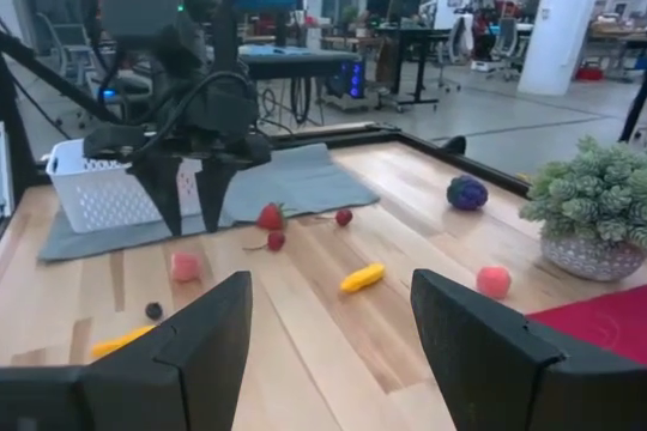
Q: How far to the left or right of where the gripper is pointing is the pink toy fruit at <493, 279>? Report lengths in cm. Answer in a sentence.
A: The lateral move that lines the hand up with the pink toy fruit at <493, 279> is 18.3 cm to the right.
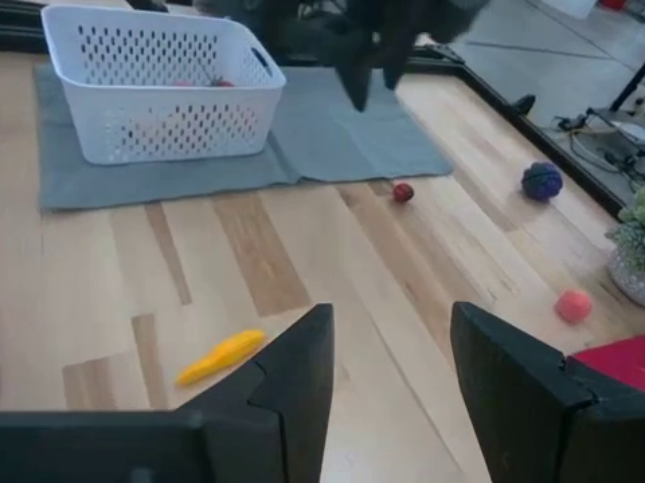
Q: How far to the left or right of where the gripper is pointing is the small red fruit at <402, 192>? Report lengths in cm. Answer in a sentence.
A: The lateral move that lines the hand up with the small red fruit at <402, 192> is 4.4 cm to the right.
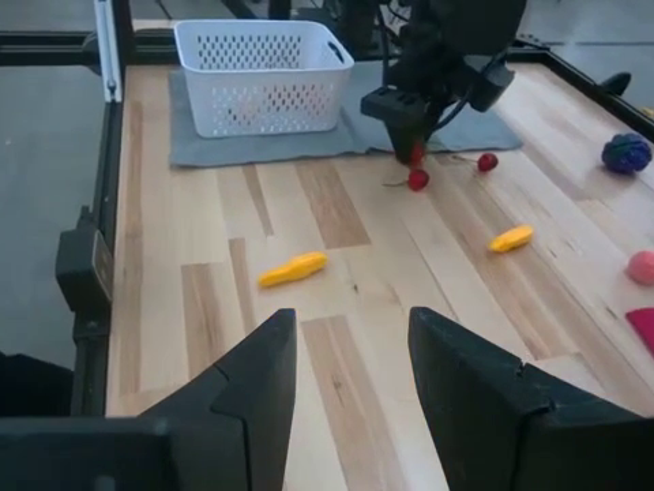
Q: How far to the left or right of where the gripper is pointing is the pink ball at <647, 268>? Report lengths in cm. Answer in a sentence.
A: The lateral move that lines the hand up with the pink ball at <647, 268> is 30.7 cm to the right.
